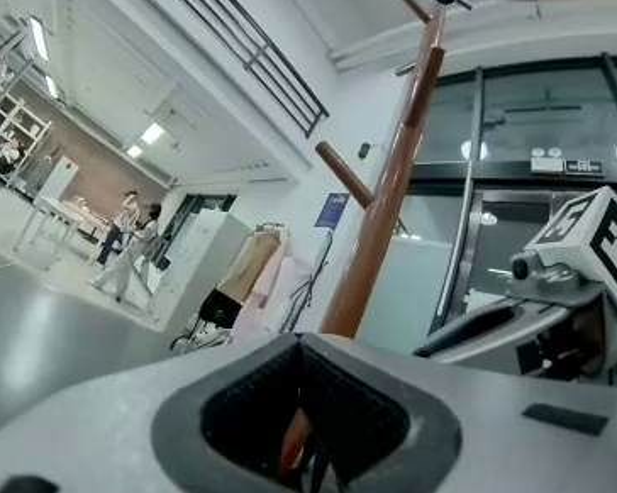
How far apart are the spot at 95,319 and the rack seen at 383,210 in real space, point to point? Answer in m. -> roughly 3.15 m
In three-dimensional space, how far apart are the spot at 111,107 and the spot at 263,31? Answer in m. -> roughly 3.76 m
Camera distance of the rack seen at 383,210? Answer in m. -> roughly 0.24 m
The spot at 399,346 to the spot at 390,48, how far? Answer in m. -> roughly 4.41 m
